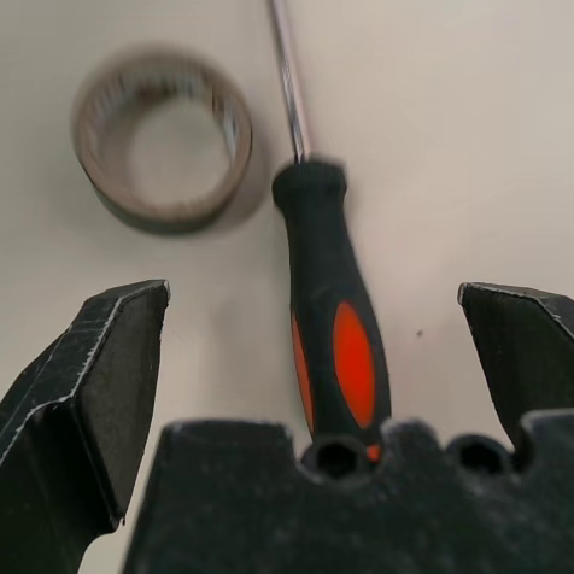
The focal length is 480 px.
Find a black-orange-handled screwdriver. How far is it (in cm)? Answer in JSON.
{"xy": [335, 335], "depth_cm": 13.3}
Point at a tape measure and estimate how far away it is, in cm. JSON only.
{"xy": [146, 78], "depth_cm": 15.5}
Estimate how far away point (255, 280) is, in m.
0.153
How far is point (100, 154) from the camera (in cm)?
14.8
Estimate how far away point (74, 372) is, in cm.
6.1
